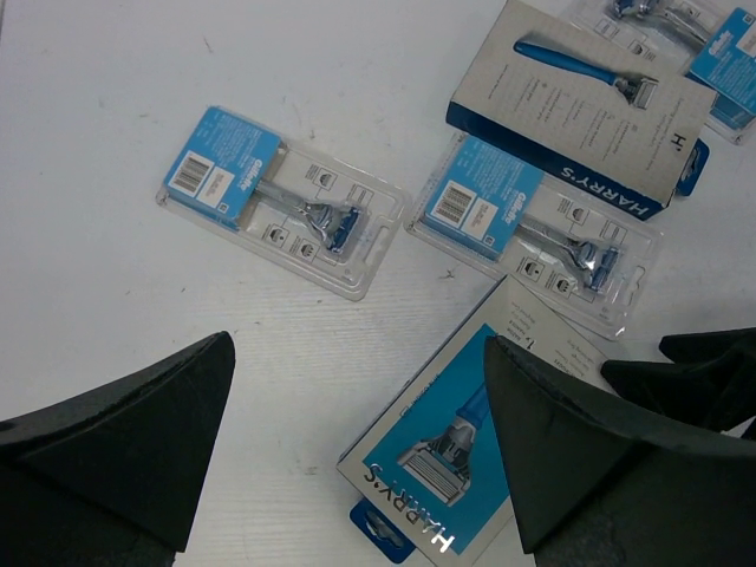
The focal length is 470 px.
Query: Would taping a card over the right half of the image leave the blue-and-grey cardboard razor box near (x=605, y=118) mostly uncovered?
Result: no
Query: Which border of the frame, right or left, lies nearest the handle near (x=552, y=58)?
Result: right
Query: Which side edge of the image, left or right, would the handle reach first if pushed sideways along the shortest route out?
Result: right
